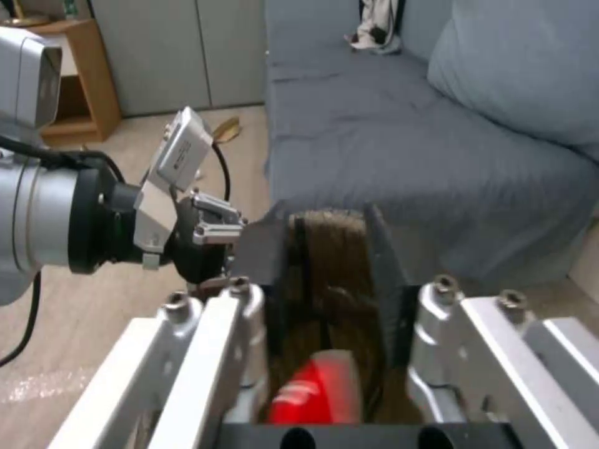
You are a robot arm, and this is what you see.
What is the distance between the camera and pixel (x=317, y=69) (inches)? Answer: about 47.1 in
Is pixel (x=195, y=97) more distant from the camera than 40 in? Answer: yes
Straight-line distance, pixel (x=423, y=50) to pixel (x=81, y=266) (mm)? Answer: about 1256 mm
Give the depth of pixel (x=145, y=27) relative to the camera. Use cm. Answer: about 165.1 cm
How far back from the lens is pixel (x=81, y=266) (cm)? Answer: about 25.4 cm
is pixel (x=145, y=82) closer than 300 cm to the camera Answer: yes
